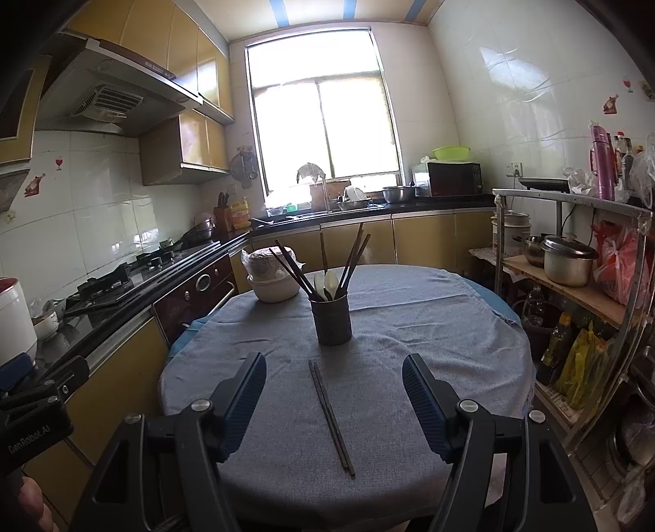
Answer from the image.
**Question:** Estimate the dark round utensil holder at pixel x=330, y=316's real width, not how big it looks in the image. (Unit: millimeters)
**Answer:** 70

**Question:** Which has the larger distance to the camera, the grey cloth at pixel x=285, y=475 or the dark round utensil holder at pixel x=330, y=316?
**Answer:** dark round utensil holder

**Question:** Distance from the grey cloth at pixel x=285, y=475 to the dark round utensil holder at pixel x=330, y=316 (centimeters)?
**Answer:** 30.1

